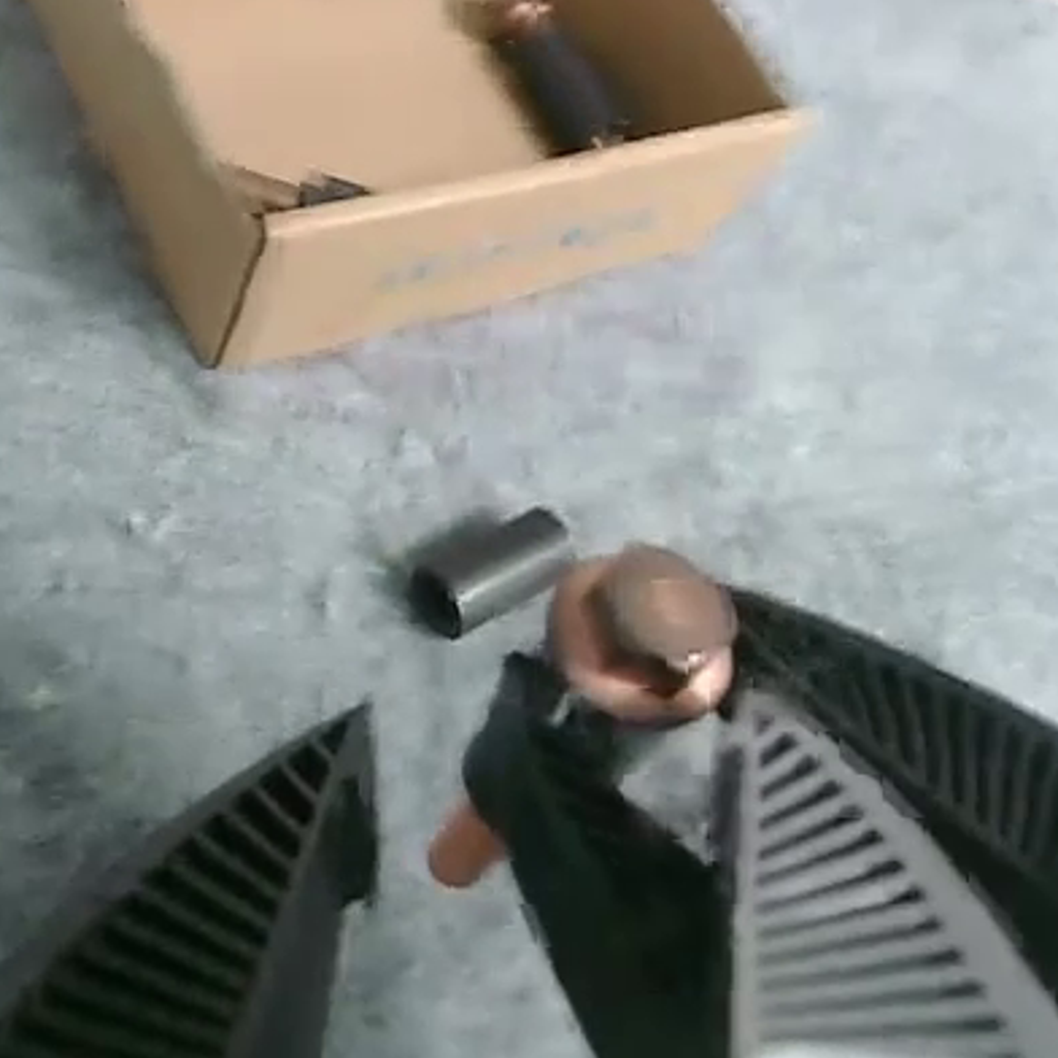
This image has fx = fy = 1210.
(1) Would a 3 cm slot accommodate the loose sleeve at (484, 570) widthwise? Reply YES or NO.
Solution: YES.
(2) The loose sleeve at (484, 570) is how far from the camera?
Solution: 22.1 cm.
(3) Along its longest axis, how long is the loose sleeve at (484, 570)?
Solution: 3.3 cm.
